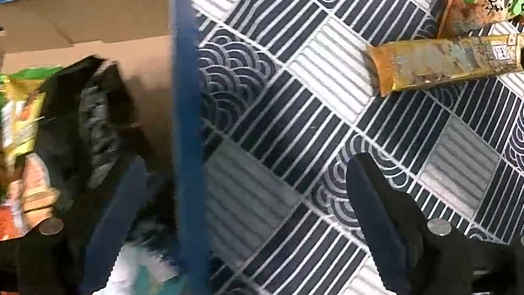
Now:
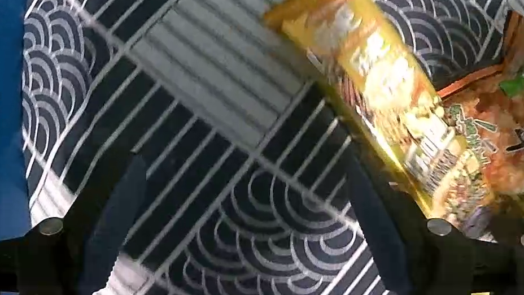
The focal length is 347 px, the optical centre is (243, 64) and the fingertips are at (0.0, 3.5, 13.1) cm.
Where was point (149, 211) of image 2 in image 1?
[299, 157]
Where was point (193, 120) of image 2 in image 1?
[322, 106]
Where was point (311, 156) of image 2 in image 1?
[381, 129]
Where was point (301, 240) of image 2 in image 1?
[379, 178]
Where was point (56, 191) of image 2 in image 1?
[232, 152]
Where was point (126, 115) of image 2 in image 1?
[287, 102]
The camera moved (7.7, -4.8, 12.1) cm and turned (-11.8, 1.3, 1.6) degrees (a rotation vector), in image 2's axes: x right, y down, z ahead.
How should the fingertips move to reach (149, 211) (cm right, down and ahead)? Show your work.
Match in image 1: (299, 157)
Lens distortion: too large to triangulate
Depth ≈ 13.6 cm
Right of the camera ≈ -4.1 cm
Down from the camera ≈ 6.3 cm
From the fingertips = (right, down, depth) - fingertips = (-4.1, 6.3, 13.6) - (0.0, 3.5, 13.1) = (-4.1, 2.8, 0.5) cm
Between the fingers? no
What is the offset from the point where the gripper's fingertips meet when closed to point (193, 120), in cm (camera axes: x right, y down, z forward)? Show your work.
Match in image 1: (322, 106)
Lens distortion: small
With the camera's turn undone = (322, 106) rotated by (11.8, -1.3, -1.6) degrees = (314, 32)
Shift in x = 314 - 193 = 121 px
Pixels from centre = 314 - 243 = 71 px
Depth = (focal length · move right - pixels from centre · move ahead) / shift = (347 · 7.7 - 71 · 12.1) / 121 = (2671.9 - 859.1) / 121 = 1812.8 / 121 = 15.0 cm
Right of the camera = (x - centre x) · depth / focal length = (193 - 243) · 15.0 / 347 = -2.2 cm
Down from the camera = (y - centre y) · depth / focal length = (120 - 64) · 15.0 / 347 = 2.4 cm
From the fingertips = (right, down, depth) - fingertips = (-2.2, 2.4, 15.0) - (0.0, 3.5, 13.1) = (-2.2, -1.1, 1.9) cm
Between the fingers? no
